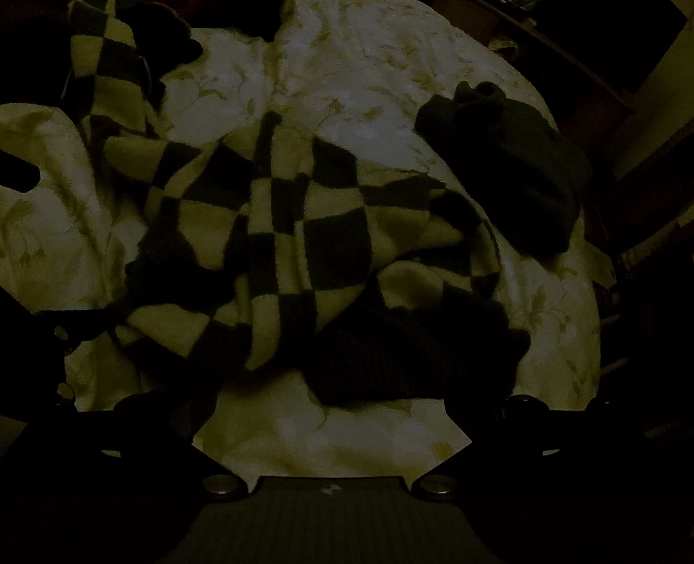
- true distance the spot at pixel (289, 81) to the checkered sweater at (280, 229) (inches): 13
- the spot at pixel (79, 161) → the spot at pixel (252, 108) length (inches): 9
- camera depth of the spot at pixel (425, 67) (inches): 24
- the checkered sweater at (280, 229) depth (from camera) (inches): 9
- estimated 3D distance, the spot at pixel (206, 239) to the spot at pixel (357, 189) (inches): 4
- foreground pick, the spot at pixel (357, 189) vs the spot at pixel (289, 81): spot at pixel (357, 189)
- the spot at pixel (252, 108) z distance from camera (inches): 16
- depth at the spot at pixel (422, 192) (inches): 10
